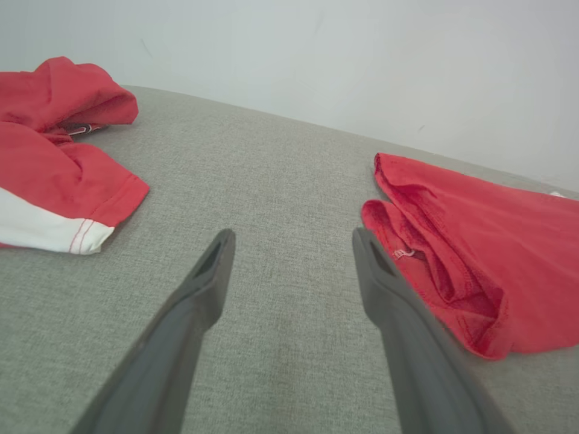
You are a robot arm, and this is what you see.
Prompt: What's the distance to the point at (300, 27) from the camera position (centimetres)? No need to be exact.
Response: That's 55cm.

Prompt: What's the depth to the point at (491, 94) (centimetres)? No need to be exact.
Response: I'd say 58cm.

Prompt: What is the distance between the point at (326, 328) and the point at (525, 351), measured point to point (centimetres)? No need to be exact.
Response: It comes to 14cm.

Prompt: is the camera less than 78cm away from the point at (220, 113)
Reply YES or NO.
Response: YES.

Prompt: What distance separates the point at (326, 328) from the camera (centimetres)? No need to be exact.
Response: It's roughly 18cm from the lens.

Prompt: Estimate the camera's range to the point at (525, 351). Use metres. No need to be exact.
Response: Roughly 0.19m.

